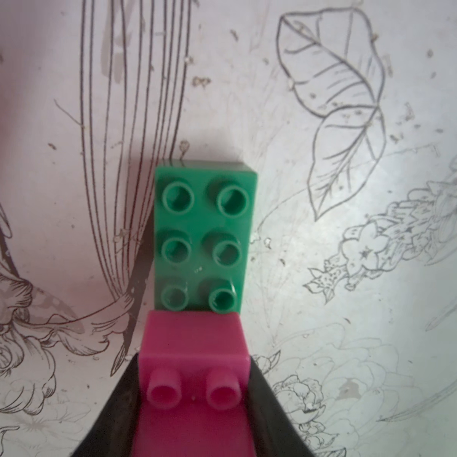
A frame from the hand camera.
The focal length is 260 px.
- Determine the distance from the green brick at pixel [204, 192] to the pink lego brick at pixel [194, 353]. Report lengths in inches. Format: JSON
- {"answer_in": 1.7}
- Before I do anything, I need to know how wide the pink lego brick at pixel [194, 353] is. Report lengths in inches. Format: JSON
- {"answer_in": 1.2}
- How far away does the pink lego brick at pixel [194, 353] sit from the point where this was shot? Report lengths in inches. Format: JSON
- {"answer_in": 2.9}
